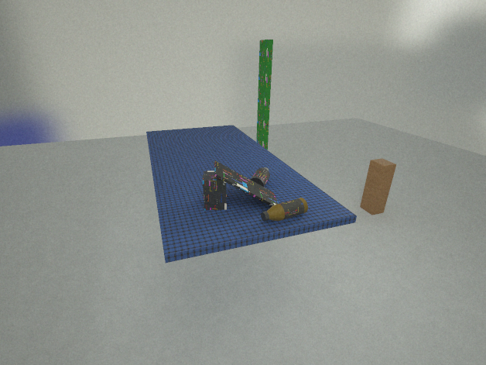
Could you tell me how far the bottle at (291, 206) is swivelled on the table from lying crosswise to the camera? 29°
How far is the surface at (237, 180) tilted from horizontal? 32°
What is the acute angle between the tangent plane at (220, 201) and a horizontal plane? 90°
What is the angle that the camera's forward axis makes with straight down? 65°
